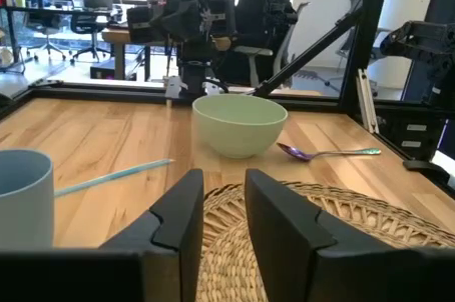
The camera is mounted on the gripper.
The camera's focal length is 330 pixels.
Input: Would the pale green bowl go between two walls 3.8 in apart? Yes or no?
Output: no
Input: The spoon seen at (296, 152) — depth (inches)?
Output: 21.4 in
